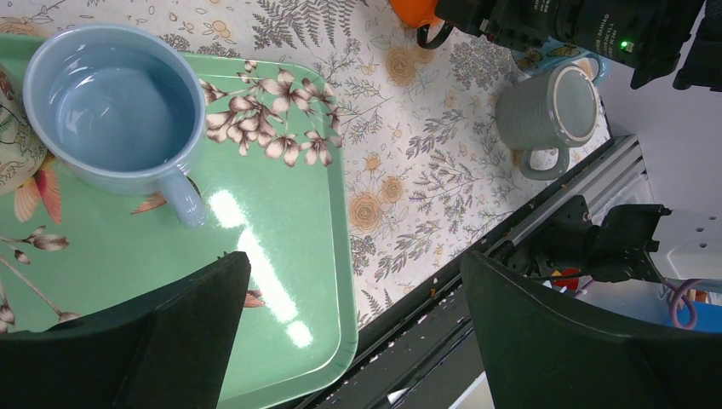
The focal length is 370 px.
1. What's the depth to the light blue mug at pixel 111,106? No need to be exact.
about 28 cm
2. Do you think point 83,42 or the green tray at pixel 289,255 is closer to the camera?
point 83,42
3. Can you tell how far point 197,279 is from the camera? No need to be exact.
about 11 cm
4. Now find how far the green tray at pixel 289,255 is from the light blue mug at pixel 111,106. No need to be exact.
about 19 cm
5. Pick the farther one: point 163,131 or point 328,37.
point 328,37
6. Work out how far point 406,123 is from the camera's viewpoint. No need to be exact.
about 42 cm
7. distance from camera to point 642,273? No need to be exact.
about 41 cm
